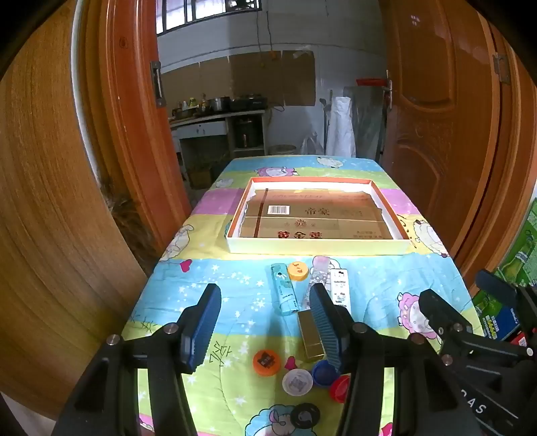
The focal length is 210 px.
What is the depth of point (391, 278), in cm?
26.2
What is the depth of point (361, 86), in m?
1.329
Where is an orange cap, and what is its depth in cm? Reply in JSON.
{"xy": [267, 364], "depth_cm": 18.4}
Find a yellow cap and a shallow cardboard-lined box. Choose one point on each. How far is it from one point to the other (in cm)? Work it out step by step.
Yellow cap: at (297, 270), depth ≈ 28.3 cm
Shallow cardboard-lined box: at (381, 233), depth ≈ 33.8 cm
Gap across the image ≈ 17.6 cm
Depth gap = 33.8 − 28.3 = 5.5 cm
Total distance = √(gap across the image² + depth gap²) = √(17.6² + 5.5²) = 18.4 cm
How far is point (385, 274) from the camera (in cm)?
26.8
